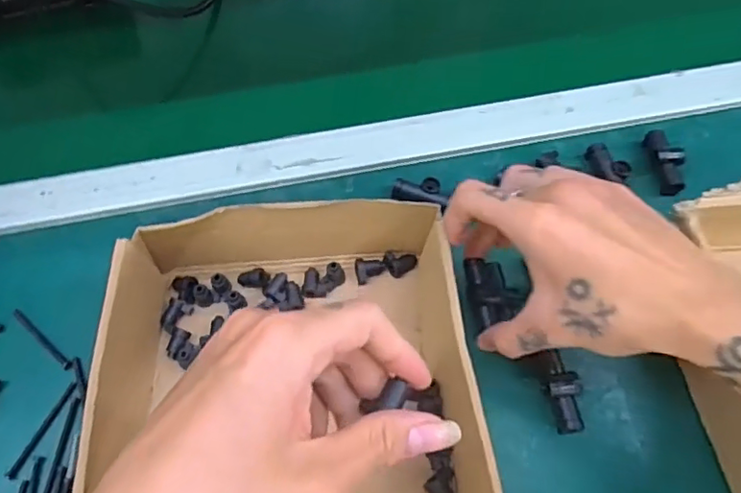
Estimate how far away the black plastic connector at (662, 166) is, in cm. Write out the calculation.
Opposite edges: (652, 129), (677, 194)
Actual span ≈ 5.2 cm
Span in pixels = √((677 - 652)² + (194 - 129)²) = 70 px
Focal length ≈ 570 px
Distance from the camera = focal length · actual span / span in pixels = 570 · 5.2 / 70 = 42.3 cm
